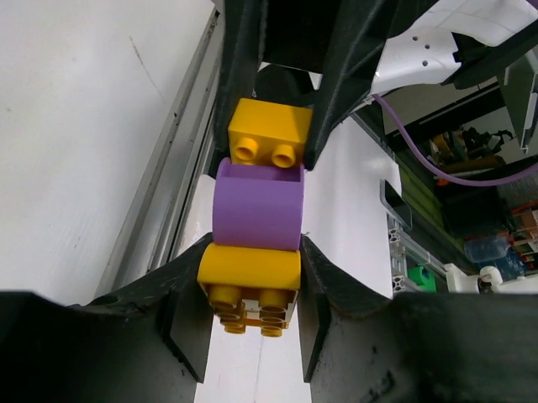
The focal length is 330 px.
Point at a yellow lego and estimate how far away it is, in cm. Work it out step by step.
Pixel: (267, 132)
Endpoints: (228, 128), (305, 141)
Apparent size = sqrt((305 - 228)**2 + (141 - 128)**2) = 78 px
True size ~ 3.0 cm
Distance from the camera = focal length * true size / apparent size = 330 * 3.0 / 78 = 12.7 cm
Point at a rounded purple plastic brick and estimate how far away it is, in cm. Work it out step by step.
Pixel: (258, 199)
Endpoints: (213, 200), (302, 209)
Apparent size = sqrt((302 - 213)**2 + (209 - 200)**2) = 89 px
True size ~ 3.1 cm
Distance from the camera = focal length * true size / apparent size = 330 * 3.1 / 89 = 11.5 cm
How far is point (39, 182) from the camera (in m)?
0.30
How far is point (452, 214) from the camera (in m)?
4.00
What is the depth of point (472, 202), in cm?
388.7
